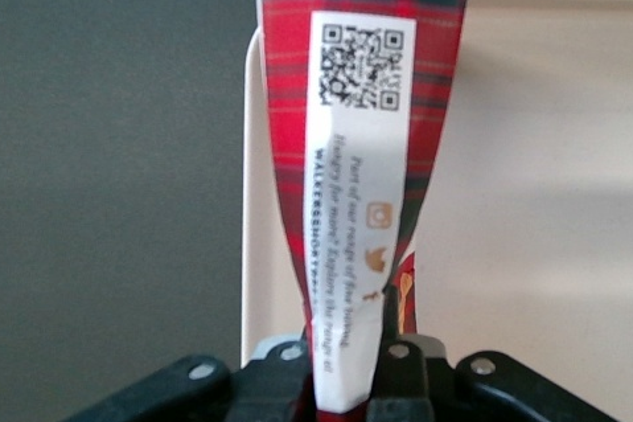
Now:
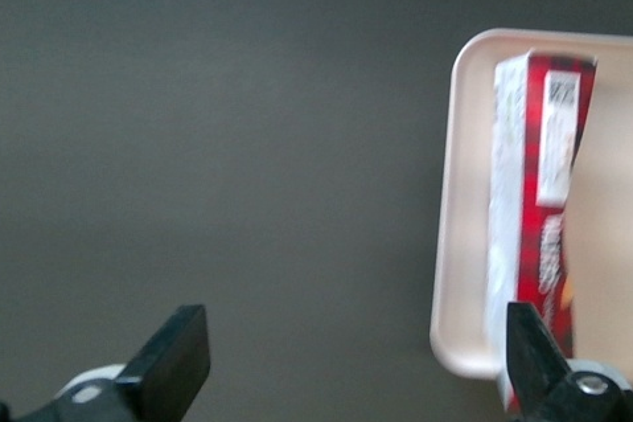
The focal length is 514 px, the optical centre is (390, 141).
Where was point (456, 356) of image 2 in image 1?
out of view
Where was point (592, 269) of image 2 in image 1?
hidden
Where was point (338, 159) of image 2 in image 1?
[65, 232]
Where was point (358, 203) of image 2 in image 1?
[102, 309]
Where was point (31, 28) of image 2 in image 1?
out of view
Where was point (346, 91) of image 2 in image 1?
[75, 113]
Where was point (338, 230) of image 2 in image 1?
[67, 362]
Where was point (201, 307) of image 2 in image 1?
on the gripper
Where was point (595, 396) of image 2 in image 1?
on the gripper
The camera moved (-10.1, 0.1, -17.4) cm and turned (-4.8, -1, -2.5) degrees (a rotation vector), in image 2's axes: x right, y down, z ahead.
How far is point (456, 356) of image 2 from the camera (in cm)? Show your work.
In image 1: out of view, so can't triangulate
Depth by eye ≈ 40.9 cm
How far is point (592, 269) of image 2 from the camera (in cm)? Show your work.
In image 1: hidden, so can't triangulate
Depth by eye ≈ 40.3 cm
